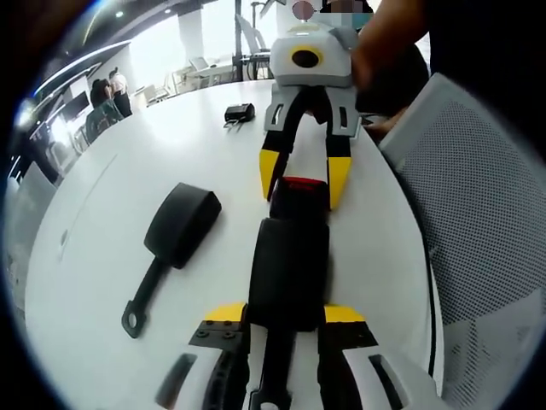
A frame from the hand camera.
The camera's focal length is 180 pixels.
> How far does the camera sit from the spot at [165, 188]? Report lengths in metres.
It's 0.196 m away.
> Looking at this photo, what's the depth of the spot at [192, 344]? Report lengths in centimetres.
It's roughly 5.9 cm from the lens.
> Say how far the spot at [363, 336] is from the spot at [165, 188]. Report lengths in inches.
Around 9.8 in.
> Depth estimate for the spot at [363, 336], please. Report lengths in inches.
Close to 2.6 in.
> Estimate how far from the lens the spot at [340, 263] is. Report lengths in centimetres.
About 14.3 cm.
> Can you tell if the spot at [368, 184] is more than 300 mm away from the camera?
nope
